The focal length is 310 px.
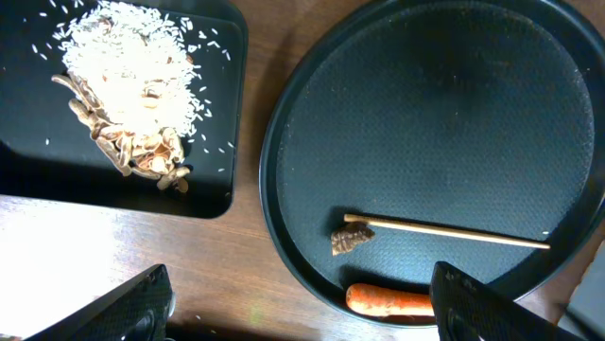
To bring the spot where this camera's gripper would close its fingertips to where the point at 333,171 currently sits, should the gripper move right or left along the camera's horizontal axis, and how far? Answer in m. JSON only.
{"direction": "right", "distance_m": 0.032}

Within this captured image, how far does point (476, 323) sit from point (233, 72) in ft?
0.89

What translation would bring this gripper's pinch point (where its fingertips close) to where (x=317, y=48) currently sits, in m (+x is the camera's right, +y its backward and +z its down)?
(0.013, -0.175, -0.142)

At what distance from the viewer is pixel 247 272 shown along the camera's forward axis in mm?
353

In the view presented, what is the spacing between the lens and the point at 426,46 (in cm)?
28.4

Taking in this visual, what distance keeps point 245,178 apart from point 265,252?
90 mm

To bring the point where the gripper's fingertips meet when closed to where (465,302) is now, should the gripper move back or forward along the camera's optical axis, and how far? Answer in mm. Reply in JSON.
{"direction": "back", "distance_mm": 19}

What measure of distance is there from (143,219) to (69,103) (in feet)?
0.43

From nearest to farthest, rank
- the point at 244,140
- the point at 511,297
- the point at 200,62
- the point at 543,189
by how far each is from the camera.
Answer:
the point at 200,62
the point at 244,140
the point at 543,189
the point at 511,297

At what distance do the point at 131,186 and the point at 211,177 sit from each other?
0.08m

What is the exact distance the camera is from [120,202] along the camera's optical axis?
0.30m

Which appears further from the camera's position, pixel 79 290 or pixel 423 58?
pixel 79 290

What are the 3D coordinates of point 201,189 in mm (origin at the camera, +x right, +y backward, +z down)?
(-105, -318, 19)

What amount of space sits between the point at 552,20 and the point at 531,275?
0.903 feet

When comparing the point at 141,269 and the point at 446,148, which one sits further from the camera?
the point at 141,269

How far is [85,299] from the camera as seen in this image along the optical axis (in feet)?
1.17

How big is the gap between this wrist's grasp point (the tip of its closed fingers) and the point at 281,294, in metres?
0.29

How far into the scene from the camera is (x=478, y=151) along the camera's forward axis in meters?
0.32

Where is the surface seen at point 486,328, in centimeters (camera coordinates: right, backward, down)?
(4.1, -6.8, 3.5)

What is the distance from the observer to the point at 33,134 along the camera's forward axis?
0.971 feet

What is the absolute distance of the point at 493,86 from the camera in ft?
0.98

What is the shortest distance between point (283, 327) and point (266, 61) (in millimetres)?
310

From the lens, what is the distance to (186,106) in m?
0.29

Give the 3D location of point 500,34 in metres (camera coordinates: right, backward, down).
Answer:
(0.184, -0.283, -0.127)

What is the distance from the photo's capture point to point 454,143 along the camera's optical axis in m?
0.31

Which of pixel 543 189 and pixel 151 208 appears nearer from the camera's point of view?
pixel 151 208

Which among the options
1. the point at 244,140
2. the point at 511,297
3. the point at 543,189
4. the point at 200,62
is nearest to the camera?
the point at 200,62
